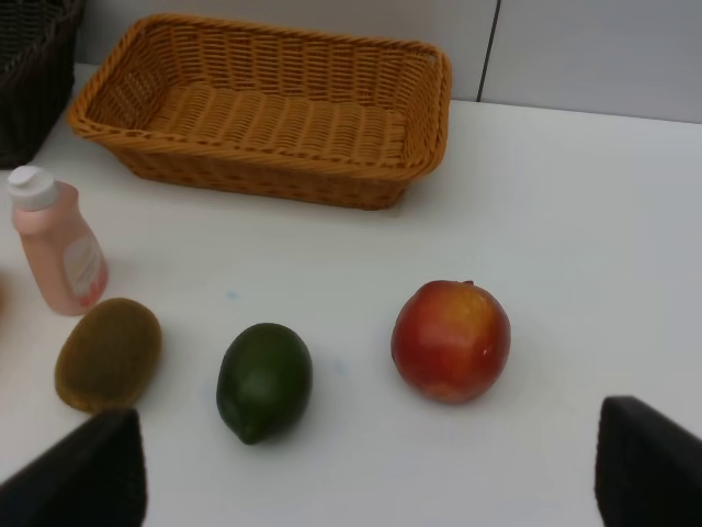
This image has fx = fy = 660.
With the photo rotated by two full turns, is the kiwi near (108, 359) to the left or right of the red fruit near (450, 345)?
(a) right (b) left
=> (b)
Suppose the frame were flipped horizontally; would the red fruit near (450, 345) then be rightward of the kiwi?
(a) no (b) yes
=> (a)
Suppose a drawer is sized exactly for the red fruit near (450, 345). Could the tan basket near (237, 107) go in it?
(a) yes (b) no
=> (b)
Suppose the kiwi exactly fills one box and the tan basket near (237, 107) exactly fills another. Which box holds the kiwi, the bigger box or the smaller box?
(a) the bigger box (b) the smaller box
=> (b)
